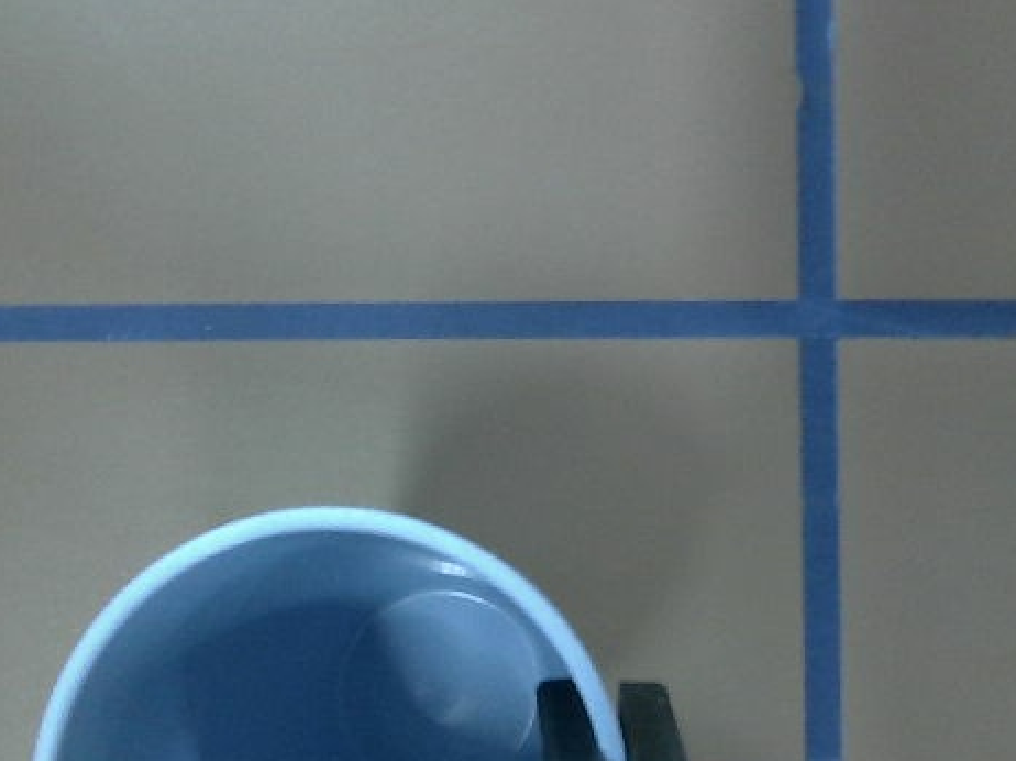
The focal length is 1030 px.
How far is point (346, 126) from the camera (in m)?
0.266
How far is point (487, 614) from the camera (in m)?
0.237
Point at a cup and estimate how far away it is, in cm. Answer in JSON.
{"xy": [317, 669], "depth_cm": 22.2}
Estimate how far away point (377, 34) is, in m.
0.265
